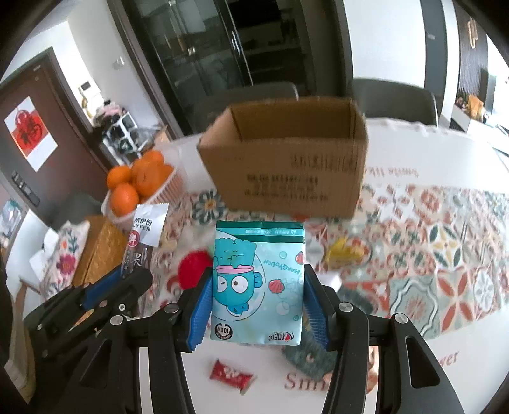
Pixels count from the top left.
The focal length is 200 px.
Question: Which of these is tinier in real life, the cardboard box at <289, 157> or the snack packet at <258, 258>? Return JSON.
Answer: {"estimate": "snack packet"}

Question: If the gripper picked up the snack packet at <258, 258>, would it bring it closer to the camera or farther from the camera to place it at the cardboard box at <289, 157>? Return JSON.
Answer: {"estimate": "farther"}

